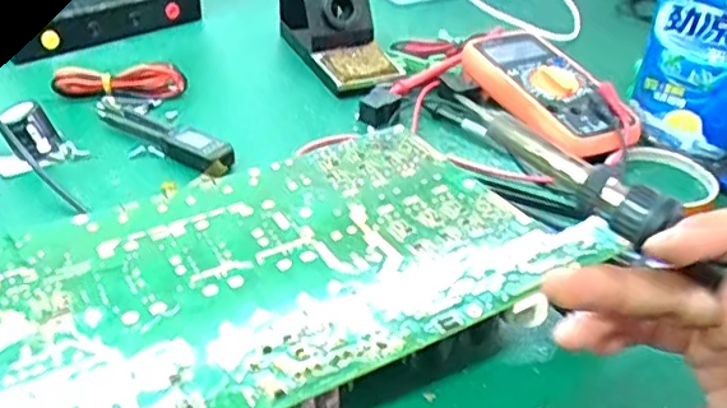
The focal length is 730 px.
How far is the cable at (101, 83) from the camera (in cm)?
63.9
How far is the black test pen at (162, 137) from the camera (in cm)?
58.1
